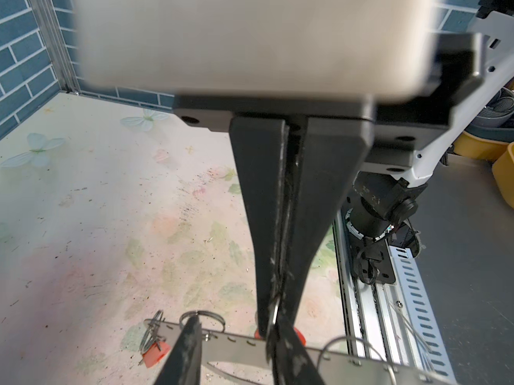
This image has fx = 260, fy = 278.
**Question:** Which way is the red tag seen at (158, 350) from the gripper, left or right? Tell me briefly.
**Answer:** Left, judging by the image.

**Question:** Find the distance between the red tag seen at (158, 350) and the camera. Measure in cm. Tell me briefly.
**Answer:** Its depth is about 32.9 cm.

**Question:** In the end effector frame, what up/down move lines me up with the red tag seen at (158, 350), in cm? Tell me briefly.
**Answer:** Roughly 24.4 cm down.

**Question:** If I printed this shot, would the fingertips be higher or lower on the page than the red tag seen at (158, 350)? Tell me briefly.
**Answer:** The fingertips are higher in the shot.

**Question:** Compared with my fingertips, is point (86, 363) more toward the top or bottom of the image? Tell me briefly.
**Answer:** Point (86, 363) is closer to the bottom edge than the fingertips.

